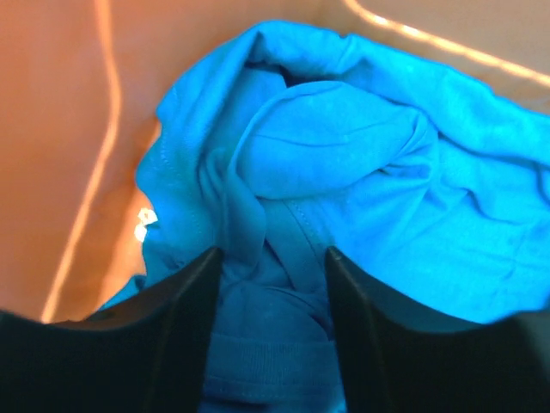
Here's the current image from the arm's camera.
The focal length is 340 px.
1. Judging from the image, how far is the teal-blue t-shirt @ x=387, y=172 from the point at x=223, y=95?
7.9 centimetres
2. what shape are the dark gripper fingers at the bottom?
They taper upward to narrow, blunt tips.
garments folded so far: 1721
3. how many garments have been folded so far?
1721 garments have been folded so far.
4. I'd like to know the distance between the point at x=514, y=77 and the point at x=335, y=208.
10.0 centimetres
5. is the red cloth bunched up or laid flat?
The cloth is bunched up, but it's bright blue rather than red.
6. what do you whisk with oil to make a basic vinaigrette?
Vinegar
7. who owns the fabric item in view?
The photo doesn't show who owns it, so I can't tell.
